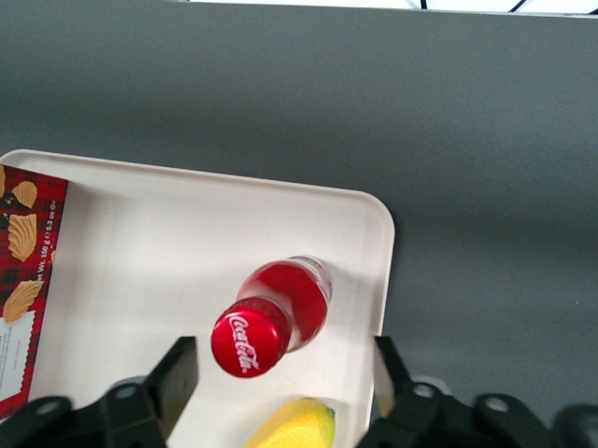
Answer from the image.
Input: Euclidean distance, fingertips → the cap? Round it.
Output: 0.04 metres
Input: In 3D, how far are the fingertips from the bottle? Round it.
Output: 0.03 metres
